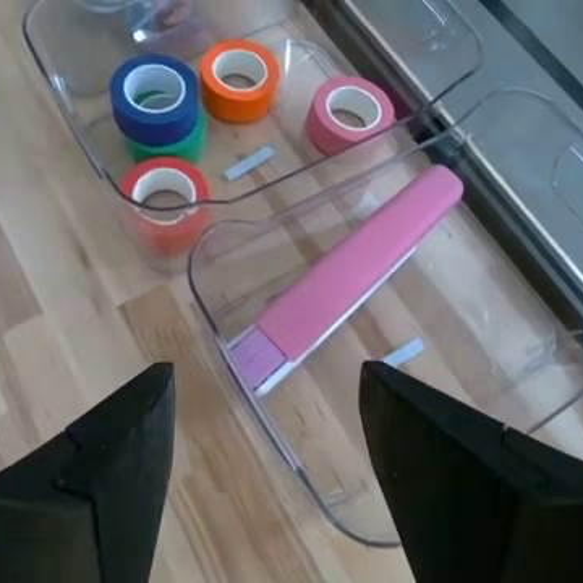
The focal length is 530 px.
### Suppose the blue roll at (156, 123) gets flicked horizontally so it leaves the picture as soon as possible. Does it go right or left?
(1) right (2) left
(2)

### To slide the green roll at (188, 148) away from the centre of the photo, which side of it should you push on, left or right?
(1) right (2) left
(1)

